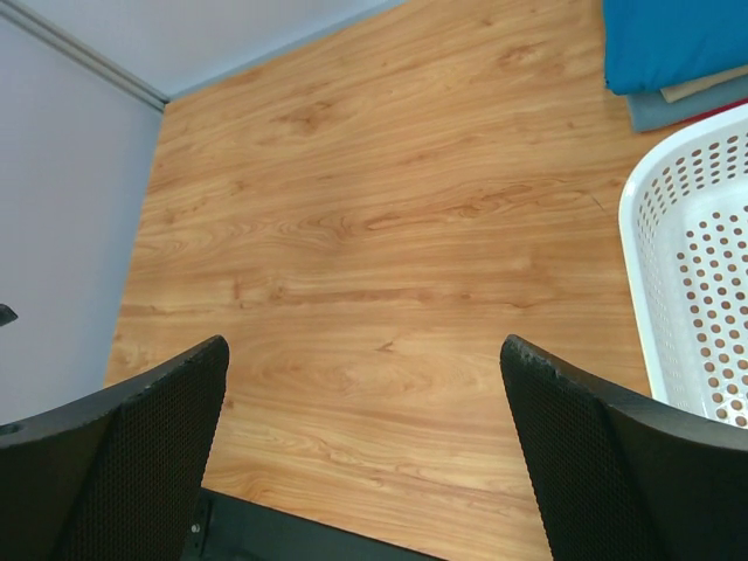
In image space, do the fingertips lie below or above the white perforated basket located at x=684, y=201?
below

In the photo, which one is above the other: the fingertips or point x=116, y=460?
the fingertips

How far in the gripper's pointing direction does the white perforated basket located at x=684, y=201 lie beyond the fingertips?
22.1 centimeters

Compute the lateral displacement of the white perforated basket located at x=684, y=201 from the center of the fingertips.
27.3 centimeters to the right

